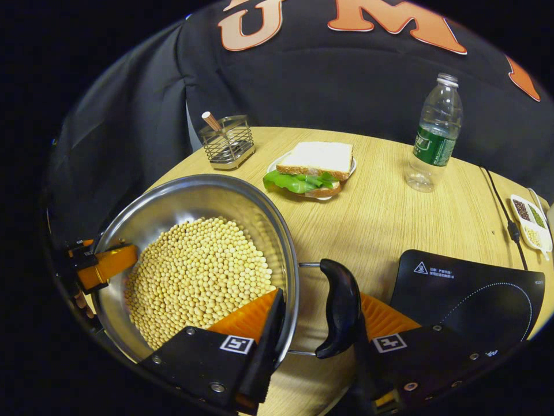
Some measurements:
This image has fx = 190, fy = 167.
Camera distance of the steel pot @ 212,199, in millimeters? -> 242 millimeters
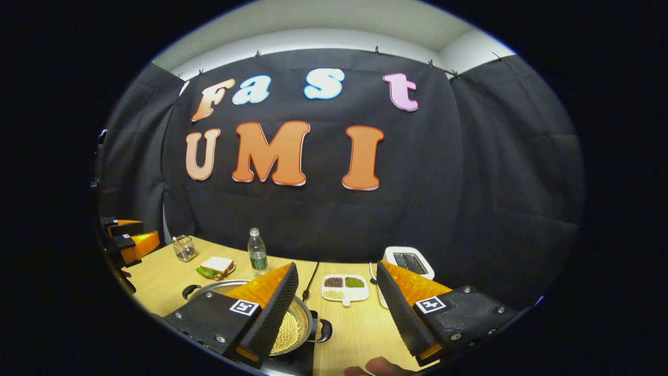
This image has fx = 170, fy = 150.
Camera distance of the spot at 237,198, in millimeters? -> 649 millimeters
